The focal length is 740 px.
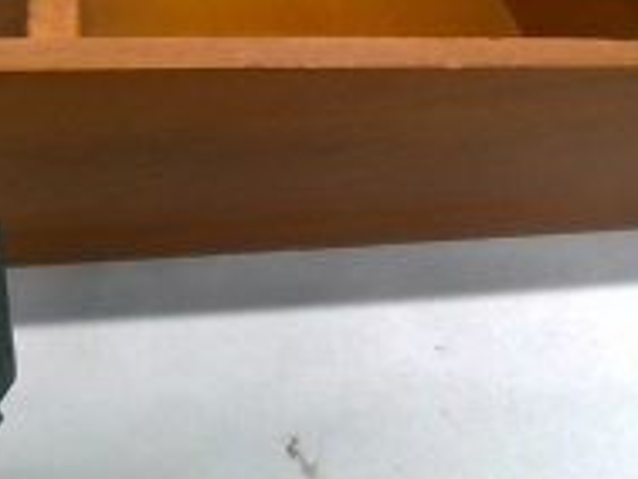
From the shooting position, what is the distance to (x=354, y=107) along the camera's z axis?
4.82 inches

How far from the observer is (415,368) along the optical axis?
0.477 feet

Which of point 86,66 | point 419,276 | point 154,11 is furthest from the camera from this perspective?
point 154,11

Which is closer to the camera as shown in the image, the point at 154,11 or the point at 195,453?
the point at 195,453

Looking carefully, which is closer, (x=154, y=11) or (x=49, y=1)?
(x=49, y=1)

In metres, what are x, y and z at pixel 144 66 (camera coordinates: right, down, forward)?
(-0.026, -0.025, 0.106)

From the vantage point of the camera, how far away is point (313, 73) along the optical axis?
0.374 ft

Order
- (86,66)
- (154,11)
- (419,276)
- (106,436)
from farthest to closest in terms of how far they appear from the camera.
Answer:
(154,11)
(419,276)
(106,436)
(86,66)

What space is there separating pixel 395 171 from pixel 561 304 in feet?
0.17

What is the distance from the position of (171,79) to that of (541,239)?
0.10m

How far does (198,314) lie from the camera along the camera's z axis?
143 mm

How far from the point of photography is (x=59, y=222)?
0.433 ft

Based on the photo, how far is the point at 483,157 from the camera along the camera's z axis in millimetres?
142

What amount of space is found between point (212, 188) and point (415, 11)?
0.11 m

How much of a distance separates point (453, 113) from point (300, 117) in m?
0.03

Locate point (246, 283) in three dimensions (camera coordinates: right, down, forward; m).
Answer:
(-0.015, 0.009, 0.149)

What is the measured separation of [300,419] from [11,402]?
0.169ft

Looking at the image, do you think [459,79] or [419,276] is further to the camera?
[419,276]

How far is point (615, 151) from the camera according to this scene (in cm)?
14.9

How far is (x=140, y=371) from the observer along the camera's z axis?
0.13 meters

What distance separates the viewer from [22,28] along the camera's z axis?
0.16 m

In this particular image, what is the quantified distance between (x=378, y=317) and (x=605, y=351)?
4.8cm

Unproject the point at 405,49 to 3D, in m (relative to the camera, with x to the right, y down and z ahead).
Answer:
(0.014, -0.030, 0.119)
